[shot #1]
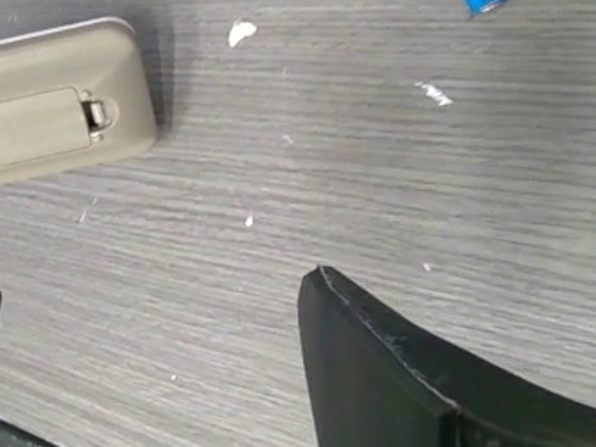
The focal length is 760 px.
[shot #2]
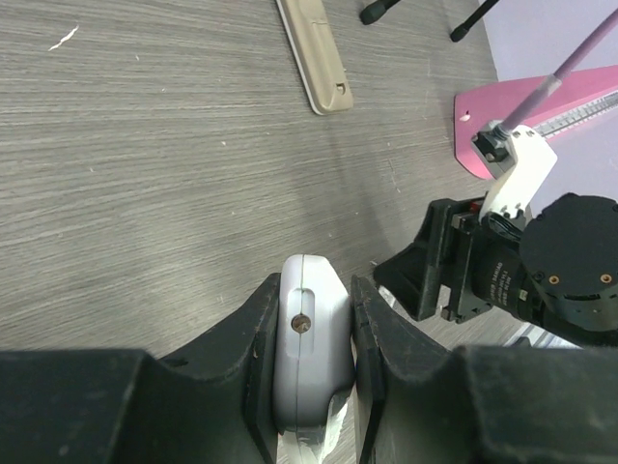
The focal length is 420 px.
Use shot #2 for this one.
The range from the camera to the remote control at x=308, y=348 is 103 millimeters.
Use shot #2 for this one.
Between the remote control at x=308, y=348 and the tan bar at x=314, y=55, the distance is 323 millimeters.
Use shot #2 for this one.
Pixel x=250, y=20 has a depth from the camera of 351 millimeters.
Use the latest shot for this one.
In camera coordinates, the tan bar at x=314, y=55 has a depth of 368 millimeters.
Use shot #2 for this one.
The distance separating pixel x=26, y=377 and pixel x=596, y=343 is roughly 296 millimeters.
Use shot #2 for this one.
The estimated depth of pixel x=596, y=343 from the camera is 246 millimeters.
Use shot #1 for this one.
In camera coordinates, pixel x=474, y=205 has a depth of 224 millimeters.
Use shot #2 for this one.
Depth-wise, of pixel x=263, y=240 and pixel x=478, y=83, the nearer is pixel x=263, y=240.
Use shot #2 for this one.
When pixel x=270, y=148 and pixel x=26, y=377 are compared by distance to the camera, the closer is pixel x=26, y=377.
